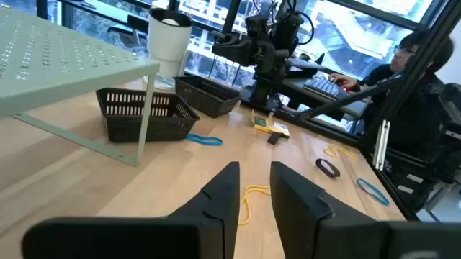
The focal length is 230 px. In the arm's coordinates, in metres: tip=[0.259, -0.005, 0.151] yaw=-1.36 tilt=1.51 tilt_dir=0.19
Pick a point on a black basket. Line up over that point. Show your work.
Black basket: pixel (173, 118)
Going straight down, the gripper lands: below the picture
Error right in the picture ≈ -0.078 m
Error up in the picture ≈ 0.275 m
Picture right, in the arm's axes = (cos(yaw), sin(yaw)) = (cos(-1.36), sin(-1.36)) = (0.209, -0.978)
Picture up, in the arm's axes = (-sin(yaw), cos(yaw)) = (0.978, 0.209)
Move = error right * picture right + error up * picture up = -0.078 * (0.209, -0.978) + 0.275 * (0.978, 0.209) = (0.253, 0.134) m
New position = tip + move = (0.259, -0.005) + (0.253, 0.134) = (0.512, 0.129) m
Distance to move = sqrt(0.253^2 + 0.134^2) = 0.286 m
Lined up before the move (within 0.02 m)? 0.286 >= 0.02, so no
